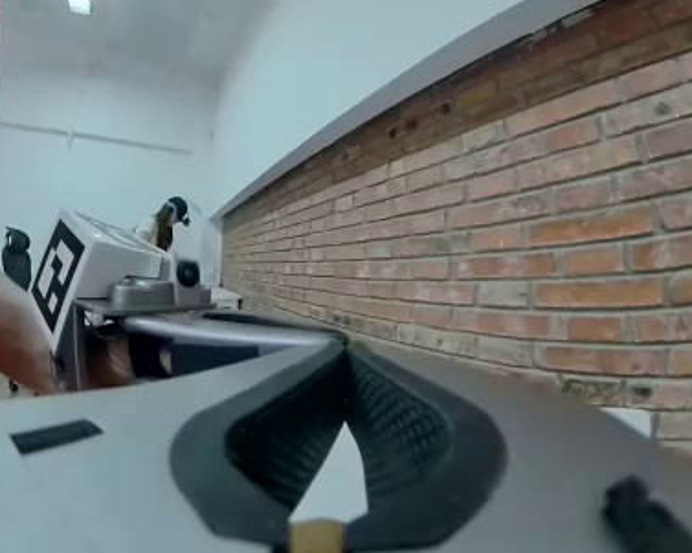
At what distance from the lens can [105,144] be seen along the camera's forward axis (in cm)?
218.7

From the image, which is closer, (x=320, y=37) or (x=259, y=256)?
(x=320, y=37)

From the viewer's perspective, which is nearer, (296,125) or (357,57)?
(357,57)

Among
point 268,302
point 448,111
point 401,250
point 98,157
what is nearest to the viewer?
point 448,111

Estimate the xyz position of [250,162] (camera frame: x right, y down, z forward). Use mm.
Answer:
(-597, -682, 1559)

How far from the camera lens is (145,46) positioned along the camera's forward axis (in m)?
2.095

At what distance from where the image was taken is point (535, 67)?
0.427m

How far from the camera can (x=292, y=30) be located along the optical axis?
1.097 meters

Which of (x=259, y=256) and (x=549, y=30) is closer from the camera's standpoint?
(x=549, y=30)

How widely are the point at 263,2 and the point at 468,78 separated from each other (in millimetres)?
2371

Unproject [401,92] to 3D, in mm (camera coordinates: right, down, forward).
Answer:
(160, -509, 663)

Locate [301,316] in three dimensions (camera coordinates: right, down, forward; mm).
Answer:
(-210, 197, 1357)

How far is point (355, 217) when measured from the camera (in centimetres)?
99.4

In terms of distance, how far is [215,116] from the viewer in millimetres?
2797

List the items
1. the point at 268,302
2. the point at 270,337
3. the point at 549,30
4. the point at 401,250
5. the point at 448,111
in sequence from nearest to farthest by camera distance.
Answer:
1. the point at 270,337
2. the point at 549,30
3. the point at 448,111
4. the point at 401,250
5. the point at 268,302

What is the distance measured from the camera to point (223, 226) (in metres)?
2.843

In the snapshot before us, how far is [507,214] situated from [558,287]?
18.6 cm

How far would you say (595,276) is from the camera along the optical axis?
416mm

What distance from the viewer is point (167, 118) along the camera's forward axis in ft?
8.271

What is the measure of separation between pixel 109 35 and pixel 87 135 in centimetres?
123.4

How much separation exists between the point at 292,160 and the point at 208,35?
8.228 feet

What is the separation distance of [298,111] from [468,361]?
3.616 ft

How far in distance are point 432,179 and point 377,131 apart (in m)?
0.315
